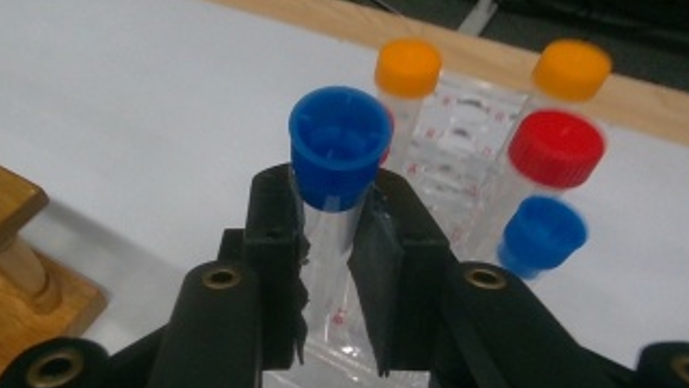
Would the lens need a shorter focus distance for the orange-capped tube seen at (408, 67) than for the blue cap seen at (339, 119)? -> no
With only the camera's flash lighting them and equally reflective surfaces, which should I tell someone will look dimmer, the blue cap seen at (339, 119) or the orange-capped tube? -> the orange-capped tube
